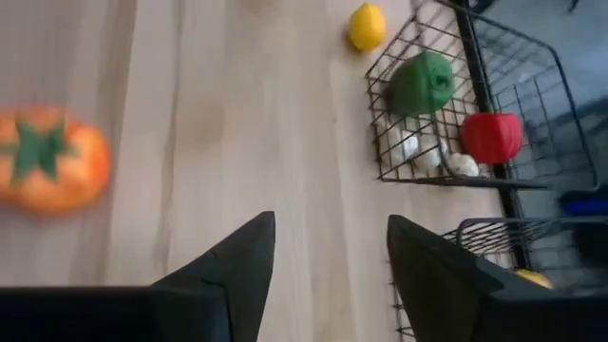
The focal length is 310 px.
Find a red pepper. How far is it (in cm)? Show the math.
Position in the image: (492, 129)
Endpoints: (492, 113), (492, 163)
Size in pixels = 163 − 113 = 50 px
True size ≈ 7.4 cm
Distance from the camera = focal length × true size / size in pixels = 310 × 7.4 / 50 = 45.9 cm
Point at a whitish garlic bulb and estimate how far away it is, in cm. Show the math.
Position in the image: (402, 152)
Endpoints: (379, 142), (416, 137)
Size in pixels = √((416 − 379)² + (142 − 137)²) = 37 px
True size ≈ 4.7 cm
Distance from the camera = focal length × true size / size in pixels = 310 × 4.7 / 37 = 39.4 cm
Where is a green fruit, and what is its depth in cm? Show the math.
Position in the image: (421, 85)
Endpoints: (386, 90), (452, 77)
Size in pixels = √((452 − 386)² + (90 − 77)²) = 67 px
True size ≈ 8.5 cm
Distance from the camera = focal length × true size / size in pixels = 310 × 8.5 / 67 = 39.3 cm
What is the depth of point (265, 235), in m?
0.087
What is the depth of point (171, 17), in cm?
34.1
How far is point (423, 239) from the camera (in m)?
0.084
